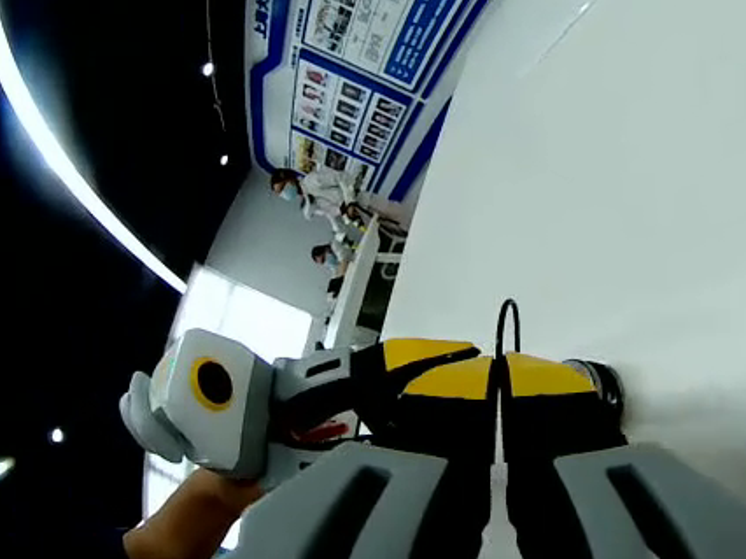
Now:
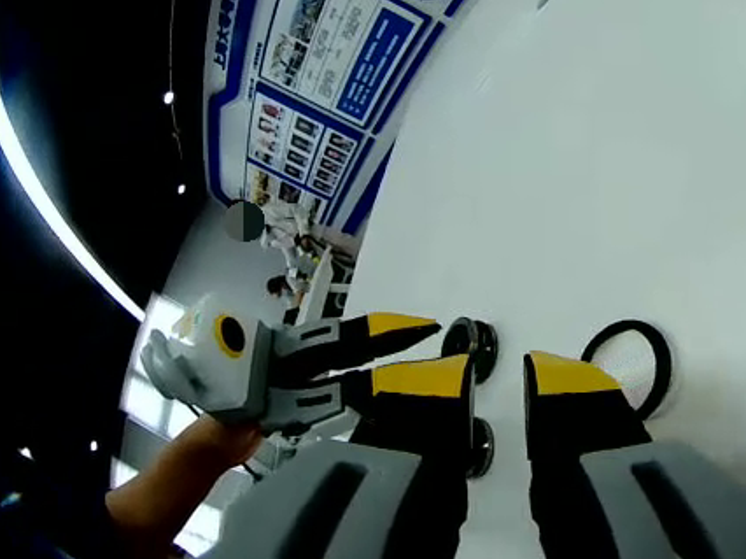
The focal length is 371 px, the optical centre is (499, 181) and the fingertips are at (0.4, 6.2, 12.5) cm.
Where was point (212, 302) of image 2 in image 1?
[191, 344]
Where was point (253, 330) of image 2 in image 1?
[246, 372]
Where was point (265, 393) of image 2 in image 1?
[264, 448]
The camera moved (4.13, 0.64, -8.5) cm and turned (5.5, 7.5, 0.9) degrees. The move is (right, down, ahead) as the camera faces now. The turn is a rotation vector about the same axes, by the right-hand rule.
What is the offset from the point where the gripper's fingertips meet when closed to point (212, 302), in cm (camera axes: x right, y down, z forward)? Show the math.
In image 1: (191, 344)
Lens distortion: too large to triangulate
Depth ≈ 18.2 cm
Right of the camera ≈ -19.0 cm
Down from the camera ≈ 8.0 cm
Offset = (right, down, depth) - fingertips = (-19.0, 8.0, 18.2) - (0.4, 6.2, 12.5) = (-19.4, 1.8, 5.7) cm
Between the fingers? no
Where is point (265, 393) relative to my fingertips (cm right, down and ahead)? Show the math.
In image 1: (264, 448)
Lens distortion: too large to triangulate
Depth ≈ 18.0 cm
Right of the camera ≈ -15.5 cm
Down from the camera ≈ 14.0 cm
Offset = (right, down, depth) - fingertips = (-15.5, 14.0, 18.0) - (0.4, 6.2, 12.5) = (-15.9, 7.8, 5.5) cm
Between the fingers? no
